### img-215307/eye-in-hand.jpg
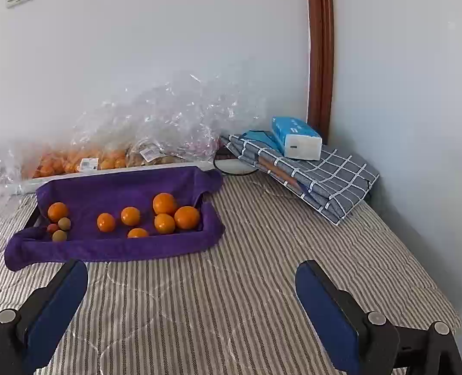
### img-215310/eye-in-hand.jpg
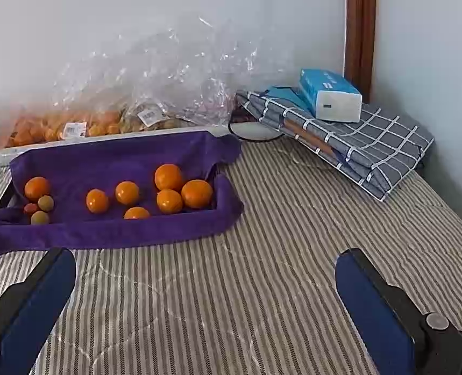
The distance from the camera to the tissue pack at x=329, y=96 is 54.5 cm.
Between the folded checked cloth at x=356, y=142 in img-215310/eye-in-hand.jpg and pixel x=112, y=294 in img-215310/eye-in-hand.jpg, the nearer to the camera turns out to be pixel x=112, y=294 in img-215310/eye-in-hand.jpg.
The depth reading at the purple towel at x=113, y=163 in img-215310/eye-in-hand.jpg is 52.6 cm.
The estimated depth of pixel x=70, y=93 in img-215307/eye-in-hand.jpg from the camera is 55.7 cm.
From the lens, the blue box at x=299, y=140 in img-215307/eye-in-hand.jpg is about 55.9 cm away.
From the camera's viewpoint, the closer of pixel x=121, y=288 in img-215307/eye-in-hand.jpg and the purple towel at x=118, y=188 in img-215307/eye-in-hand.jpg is pixel x=121, y=288 in img-215307/eye-in-hand.jpg.
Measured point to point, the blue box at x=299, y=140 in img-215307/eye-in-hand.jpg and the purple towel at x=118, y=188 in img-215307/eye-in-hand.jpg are 39.8 cm apart.
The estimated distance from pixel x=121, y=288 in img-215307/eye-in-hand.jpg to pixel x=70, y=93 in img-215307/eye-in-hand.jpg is 51.7 cm.
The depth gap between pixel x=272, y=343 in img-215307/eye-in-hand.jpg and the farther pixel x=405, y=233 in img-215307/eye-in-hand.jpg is 22.2 cm.
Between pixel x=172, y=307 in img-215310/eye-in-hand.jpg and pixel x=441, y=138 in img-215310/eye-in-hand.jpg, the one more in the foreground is pixel x=172, y=307 in img-215310/eye-in-hand.jpg.
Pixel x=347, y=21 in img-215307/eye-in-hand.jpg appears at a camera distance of 54.2 cm.
